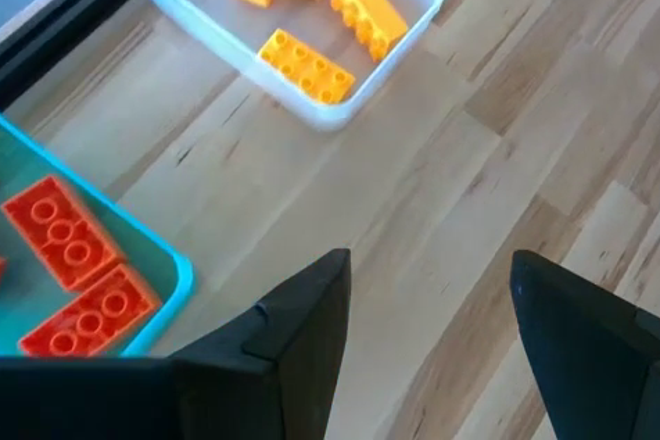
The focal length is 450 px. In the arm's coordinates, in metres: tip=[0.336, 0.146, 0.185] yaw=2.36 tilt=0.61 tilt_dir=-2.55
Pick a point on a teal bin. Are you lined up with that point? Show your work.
Teal bin: at (129, 228)
Going straight down, the gripper lands at: (374, 297)
Gap right in the image ≈ -0.158 m
Gap up in the image ≈ 0.041 m
Image right, in the arm's axes = (cos(yaw), sin(yaw)) = (cos(2.36), sin(2.36)) = (-0.710, 0.704)
Image up, in the arm's axes = (-sin(yaw), cos(yaw)) = (-0.704, -0.710)
Move = gap right × image right + gap up × image up = -0.158 × (-0.710, 0.704) + 0.041 × (-0.704, -0.710) = (0.083, -0.140) m
Target = tip + move = (0.336, 0.146) + (0.083, -0.140) = (0.419, 0.006) m
Length of the move = √(0.083² + (-0.140)²) = 0.163 m
Lined up (within 0.02 m)? 0.163 ≥ 0.02, so no
